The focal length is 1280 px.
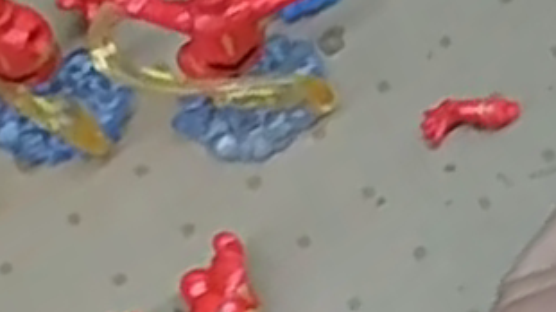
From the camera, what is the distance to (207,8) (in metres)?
0.29

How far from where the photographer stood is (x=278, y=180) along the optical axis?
1.032ft

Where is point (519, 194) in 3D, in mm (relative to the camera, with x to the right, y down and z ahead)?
(58, 9, 307)

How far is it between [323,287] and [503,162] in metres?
0.05

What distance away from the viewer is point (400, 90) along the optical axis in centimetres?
32.0

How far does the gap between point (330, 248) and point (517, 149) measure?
0.05m

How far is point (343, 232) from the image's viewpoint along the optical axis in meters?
0.31

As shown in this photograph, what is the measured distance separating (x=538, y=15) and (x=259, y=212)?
8.8cm

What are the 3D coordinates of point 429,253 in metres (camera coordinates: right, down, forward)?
(0.036, 0.023, 0.303)

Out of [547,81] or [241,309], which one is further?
[547,81]

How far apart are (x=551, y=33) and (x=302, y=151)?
0.07 meters

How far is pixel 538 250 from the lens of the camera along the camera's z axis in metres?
0.26

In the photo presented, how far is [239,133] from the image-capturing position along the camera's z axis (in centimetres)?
31.7

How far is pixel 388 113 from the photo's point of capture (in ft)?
1.04

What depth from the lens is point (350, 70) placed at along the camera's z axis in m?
0.32

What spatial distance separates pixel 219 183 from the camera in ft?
1.04

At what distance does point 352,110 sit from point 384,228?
0.03m

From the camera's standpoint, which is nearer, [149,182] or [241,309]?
[241,309]

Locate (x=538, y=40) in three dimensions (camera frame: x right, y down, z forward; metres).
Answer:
(0.066, -0.029, 0.323)

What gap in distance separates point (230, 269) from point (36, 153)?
0.06 metres

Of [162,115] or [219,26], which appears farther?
[162,115]
